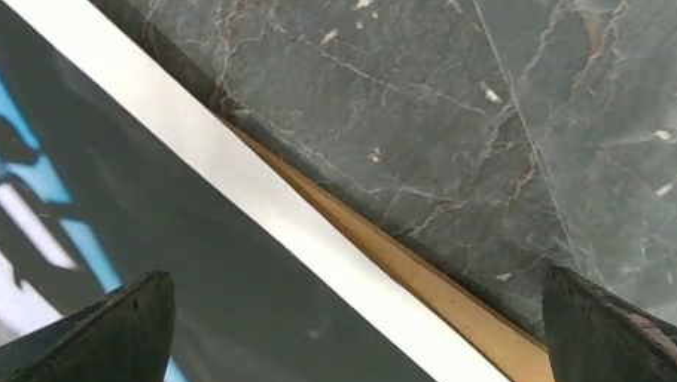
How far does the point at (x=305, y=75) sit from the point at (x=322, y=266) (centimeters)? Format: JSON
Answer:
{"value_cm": 4.9}
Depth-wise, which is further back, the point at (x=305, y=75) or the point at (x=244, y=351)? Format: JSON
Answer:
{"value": "point at (x=244, y=351)"}
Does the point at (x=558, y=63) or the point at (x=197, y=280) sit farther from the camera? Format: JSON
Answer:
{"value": "point at (x=197, y=280)"}
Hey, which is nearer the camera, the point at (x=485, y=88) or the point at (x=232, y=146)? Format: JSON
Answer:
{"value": "point at (x=485, y=88)"}
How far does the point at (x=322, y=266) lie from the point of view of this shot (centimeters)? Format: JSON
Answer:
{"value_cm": 16.3}
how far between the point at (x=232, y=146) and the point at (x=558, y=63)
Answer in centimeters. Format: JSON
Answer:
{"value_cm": 7.5}
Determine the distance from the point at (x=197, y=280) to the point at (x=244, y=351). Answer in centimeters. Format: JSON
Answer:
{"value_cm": 2.6}
